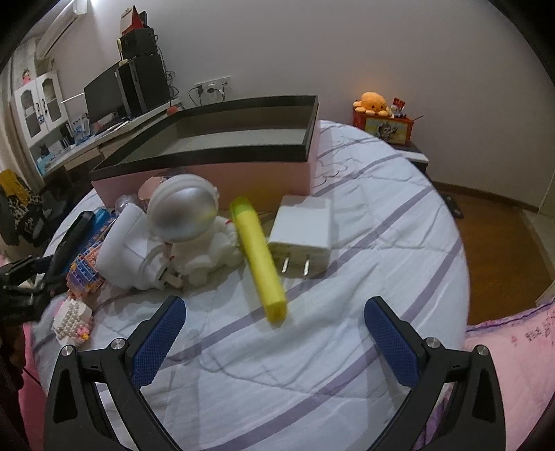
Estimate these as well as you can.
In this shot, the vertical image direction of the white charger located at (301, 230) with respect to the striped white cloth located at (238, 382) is up.
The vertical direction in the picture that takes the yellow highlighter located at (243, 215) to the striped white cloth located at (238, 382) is down.
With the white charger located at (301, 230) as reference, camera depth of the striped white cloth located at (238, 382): closer.
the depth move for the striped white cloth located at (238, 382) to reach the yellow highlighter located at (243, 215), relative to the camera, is farther
